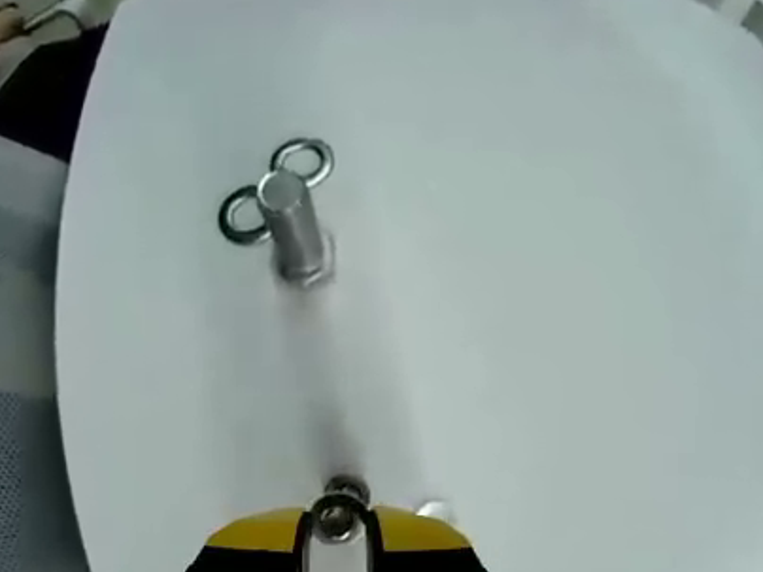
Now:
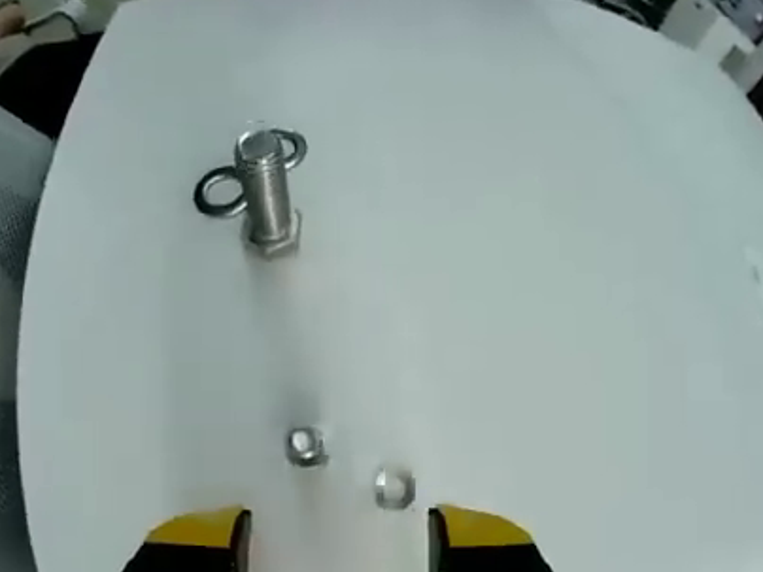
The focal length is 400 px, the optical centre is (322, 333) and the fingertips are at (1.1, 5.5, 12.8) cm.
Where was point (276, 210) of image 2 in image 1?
[307, 243]
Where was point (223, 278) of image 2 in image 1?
[253, 306]
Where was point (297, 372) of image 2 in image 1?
[332, 401]
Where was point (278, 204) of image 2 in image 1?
[308, 237]
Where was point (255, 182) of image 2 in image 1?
[283, 228]
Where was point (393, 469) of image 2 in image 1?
[426, 488]
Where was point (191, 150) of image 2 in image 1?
[210, 166]
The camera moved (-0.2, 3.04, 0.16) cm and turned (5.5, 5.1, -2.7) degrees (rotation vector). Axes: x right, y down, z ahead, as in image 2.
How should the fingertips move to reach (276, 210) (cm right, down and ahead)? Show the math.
Match in image 1: (307, 243)
Lens distortion: small
Corrected for the turn = (307, 243) rotated by (-5.5, -5.1, 2.7) degrees = (275, 281)
Parallax in y = 281 - 210 = 71 px
Pixels from centre = 281 - 333 = -52 px
Depth = (focal length · move down - pixels from centre · move ahead) / parallax = (400 · 3.04 - (-52) · 0.16) / 71 = (1216 - (-8.32)) / 71 = 1224.32 / 71 = 17.2 cm
Right of the camera ≈ -2.1 cm
Down from the camera ≈ -5.6 cm
Offset = (right, down, depth) - fingertips = (-2.1, -5.6, 17.2) - (1.1, 5.5, 12.8) = (-3.2, -11.1, 4.4) cm
Between the fingers? no
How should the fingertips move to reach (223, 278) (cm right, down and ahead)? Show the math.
Match in image 1: (253, 306)
Lens distortion: small
Corrected for the turn = (253, 306) rotated by (-5.5, -5.1, 2.7) degrees = (216, 340)
Parallax in y = 340 - 278 = 62 px
Pixels from centre = 340 - 333 = 7 px
Depth = (focal length · move down - pixels from centre · move ahead) / parallax = (400 · 3.04 - 7 · 0.16) / 62 = (1216 - 1.12) / 62 = 1214.88 / 62 = 19.6 cm
Right of the camera ≈ -5.0 cm
Down from the camera ≈ -2.8 cm
Offset = (right, down, depth) - fingertips = (-5.0, -2.8, 19.6) - (1.1, 5.5, 12.8) = (-6.1, -8.3, 6.8) cm
Between the fingers? no
